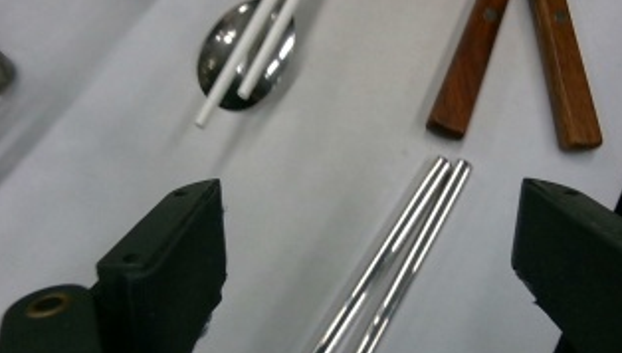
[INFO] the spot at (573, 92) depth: 17.8 cm
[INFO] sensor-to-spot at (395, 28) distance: 19.7 cm
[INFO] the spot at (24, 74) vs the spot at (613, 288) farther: the spot at (24, 74)
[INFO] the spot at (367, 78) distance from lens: 18.9 cm
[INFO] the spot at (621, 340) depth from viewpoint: 6.8 cm
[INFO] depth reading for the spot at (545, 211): 8.6 cm
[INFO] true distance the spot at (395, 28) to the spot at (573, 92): 8.3 cm
